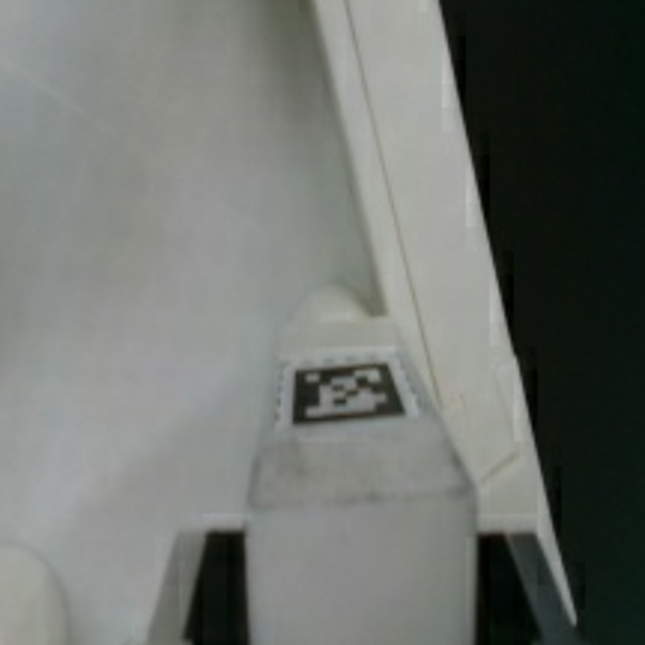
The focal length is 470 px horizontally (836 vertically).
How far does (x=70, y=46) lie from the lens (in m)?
0.14

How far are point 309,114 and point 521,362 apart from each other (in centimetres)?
8.3

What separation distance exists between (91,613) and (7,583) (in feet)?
0.09

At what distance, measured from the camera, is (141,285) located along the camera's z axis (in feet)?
0.49

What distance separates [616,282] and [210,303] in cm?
13.2

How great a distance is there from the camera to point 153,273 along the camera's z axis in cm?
14.9

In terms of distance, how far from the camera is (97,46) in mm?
139

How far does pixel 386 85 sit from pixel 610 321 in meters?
0.09

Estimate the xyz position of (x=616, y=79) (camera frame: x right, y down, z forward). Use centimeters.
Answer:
(9.2, -4.3, 14.6)

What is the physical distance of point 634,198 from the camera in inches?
5.94

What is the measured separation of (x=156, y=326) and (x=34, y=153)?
45mm

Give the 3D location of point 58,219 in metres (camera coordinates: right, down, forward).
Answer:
(-0.081, -0.018, 0.145)

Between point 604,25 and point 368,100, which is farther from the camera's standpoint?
point 604,25

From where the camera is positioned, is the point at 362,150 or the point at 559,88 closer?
the point at 362,150

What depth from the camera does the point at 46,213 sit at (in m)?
0.14

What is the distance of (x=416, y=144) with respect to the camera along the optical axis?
0.12m

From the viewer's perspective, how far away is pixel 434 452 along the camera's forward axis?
0.210 feet

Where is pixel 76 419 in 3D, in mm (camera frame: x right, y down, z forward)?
(-79, 18, 153)

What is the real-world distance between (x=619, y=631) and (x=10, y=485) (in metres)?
0.21

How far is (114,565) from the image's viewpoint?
0.526ft

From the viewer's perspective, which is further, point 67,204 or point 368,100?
point 67,204
